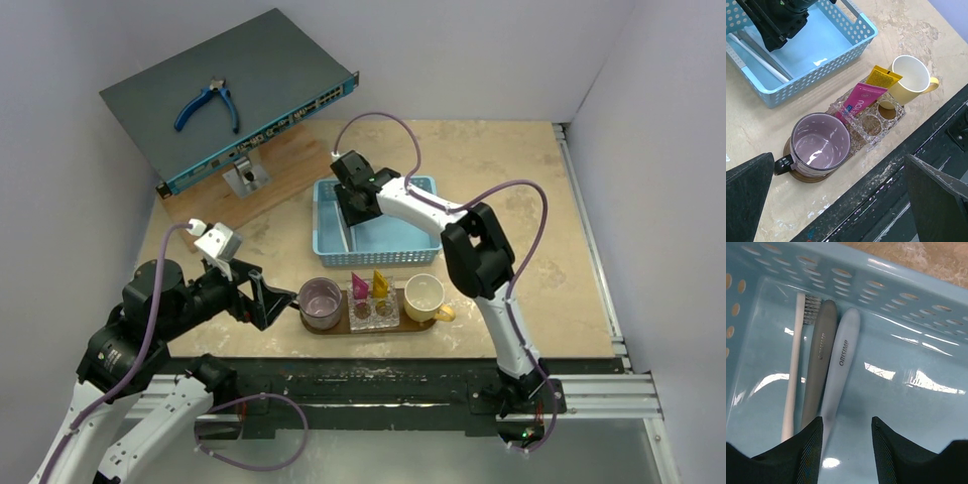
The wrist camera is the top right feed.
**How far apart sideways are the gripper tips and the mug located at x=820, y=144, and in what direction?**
left: 1.7 in

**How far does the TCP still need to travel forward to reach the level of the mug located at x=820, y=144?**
6.0 in

